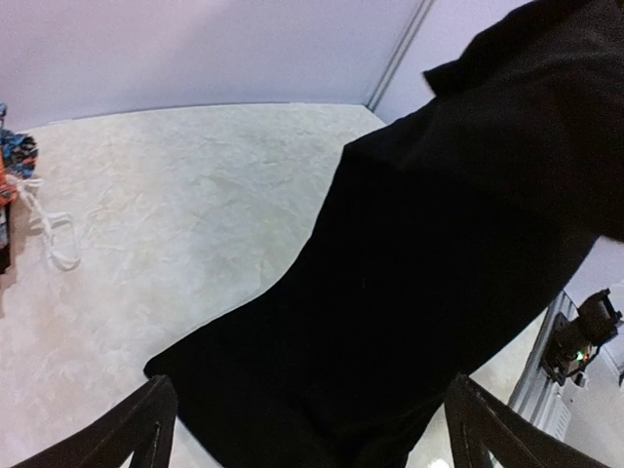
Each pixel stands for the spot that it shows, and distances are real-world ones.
From the spot at pixel <462, 77>, how far is the spot at pixel <236, 457>? No need to be exact. My estimate is 313 millimeters.
From the spot at pixel <28, 314>, how far is the spot at pixel <251, 376>? No need to be exact. My estimate is 225 millimeters.
From the spot at pixel <133, 335>, how far is the spot at pixel <280, 323>? No need to be exact. My estimate is 143 millimeters.
Depth estimate for the spot at pixel <133, 335>, please. No need to be exact. That's 269 millimeters.
distance camera the spot at pixel <462, 77>
No need to be exact. 158 millimeters, roughly.
